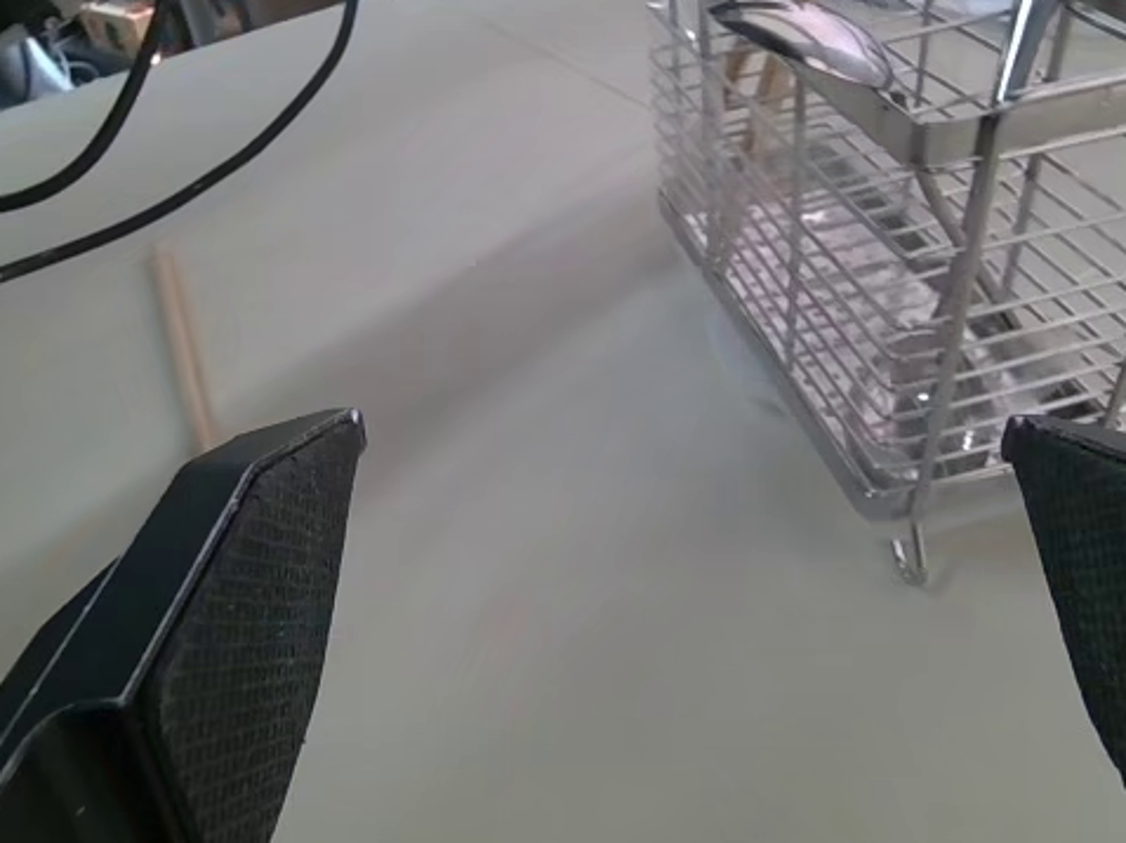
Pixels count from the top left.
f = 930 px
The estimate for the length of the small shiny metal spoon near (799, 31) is 4 cm.
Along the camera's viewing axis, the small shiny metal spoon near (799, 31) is 21 cm out.
